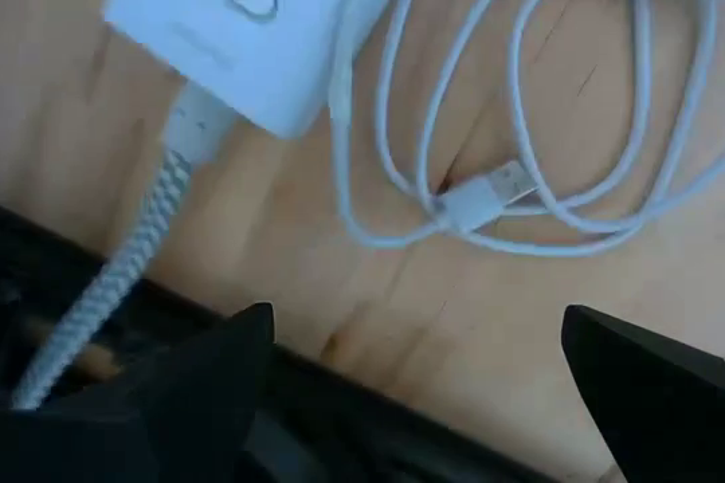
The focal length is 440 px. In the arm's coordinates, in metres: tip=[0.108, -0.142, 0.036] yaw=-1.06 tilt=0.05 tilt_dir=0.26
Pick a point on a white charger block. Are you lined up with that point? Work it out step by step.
White charger block: pixel (247, 47)
Where the gripper would land: (392, 251)
Error right in the picture ≈ -0.039 m
Error up in the picture ≈ 0.066 m
Picture right, in the arm's axes = (cos(yaw), sin(yaw)) = (cos(-1.06), sin(-1.06)) = (0.489, -0.872)
Picture up, in the arm's axes = (-sin(yaw), cos(yaw)) = (0.872, 0.489)
Move = error right * picture right + error up * picture up = -0.039 * (0.489, -0.872) + 0.066 * (0.872, 0.489) = (0.038, 0.066) m
Target = tip + move = (0.108, -0.142) + (0.038, 0.066) = (0.146, -0.076) m
Distance to move = sqrt(0.038^2 + 0.066^2) = 0.076 m
Lined up (within 0.02 m)? 0.076 >= 0.02, so no
